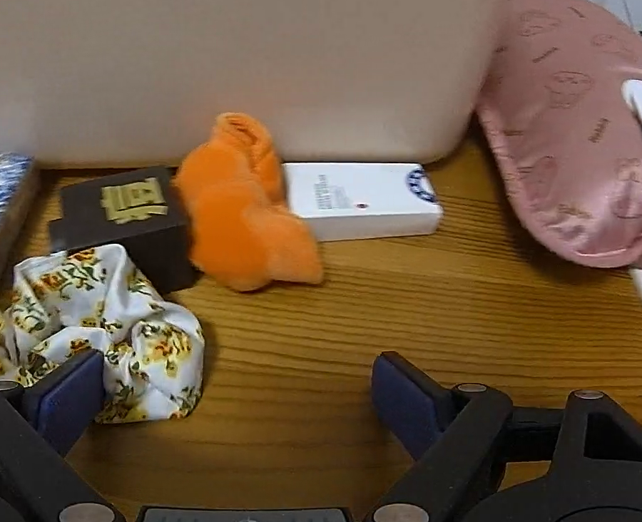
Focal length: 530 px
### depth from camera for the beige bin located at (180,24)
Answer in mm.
157mm

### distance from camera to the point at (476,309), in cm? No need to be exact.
19cm

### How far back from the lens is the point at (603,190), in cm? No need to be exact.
18cm

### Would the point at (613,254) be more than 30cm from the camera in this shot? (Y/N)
N

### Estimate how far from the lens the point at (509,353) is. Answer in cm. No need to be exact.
18cm

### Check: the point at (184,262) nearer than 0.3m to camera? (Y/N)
Y

